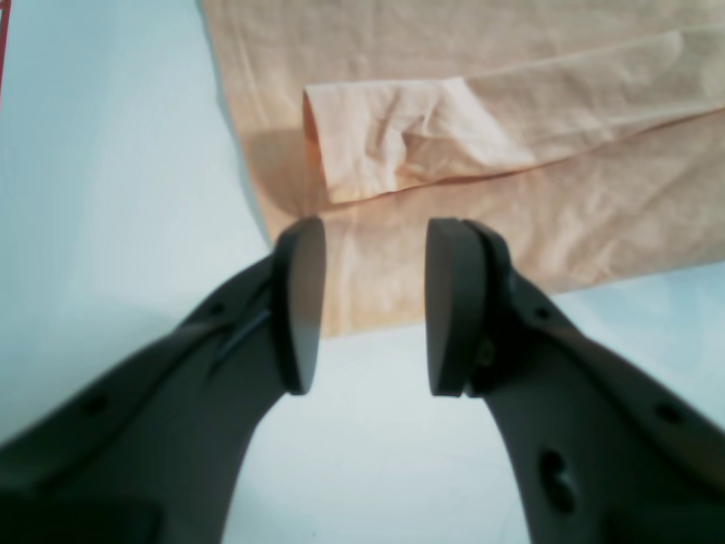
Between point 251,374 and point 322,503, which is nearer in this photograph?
point 251,374

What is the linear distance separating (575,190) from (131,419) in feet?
0.618

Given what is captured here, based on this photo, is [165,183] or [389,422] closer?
[389,422]

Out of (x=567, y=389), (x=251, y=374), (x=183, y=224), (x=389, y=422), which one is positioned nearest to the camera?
(x=567, y=389)

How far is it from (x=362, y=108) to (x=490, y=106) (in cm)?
6.5

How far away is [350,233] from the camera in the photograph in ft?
0.692

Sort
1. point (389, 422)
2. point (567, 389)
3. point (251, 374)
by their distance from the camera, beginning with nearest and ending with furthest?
point (567, 389) → point (251, 374) → point (389, 422)

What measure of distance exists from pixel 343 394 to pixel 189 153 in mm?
173

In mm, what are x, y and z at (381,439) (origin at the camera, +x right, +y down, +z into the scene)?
(9, 76, 186)

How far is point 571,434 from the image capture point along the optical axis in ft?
0.223

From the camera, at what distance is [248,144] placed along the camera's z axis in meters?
0.243

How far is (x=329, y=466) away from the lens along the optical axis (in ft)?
0.622

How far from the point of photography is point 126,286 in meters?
0.245

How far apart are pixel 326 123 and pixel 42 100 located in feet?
0.819

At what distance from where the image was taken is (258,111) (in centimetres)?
24.6

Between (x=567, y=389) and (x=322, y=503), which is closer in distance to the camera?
(x=567, y=389)

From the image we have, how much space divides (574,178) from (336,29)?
161 mm

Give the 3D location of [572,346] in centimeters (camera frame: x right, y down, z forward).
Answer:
(3.7, 1.3, 7.0)

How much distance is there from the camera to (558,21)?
0.207m

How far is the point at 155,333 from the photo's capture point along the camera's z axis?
0.232 m

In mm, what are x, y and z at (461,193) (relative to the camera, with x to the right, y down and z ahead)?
(47, -37, 193)

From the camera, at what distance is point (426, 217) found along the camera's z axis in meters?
0.197

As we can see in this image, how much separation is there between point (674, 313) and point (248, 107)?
24.4 centimetres
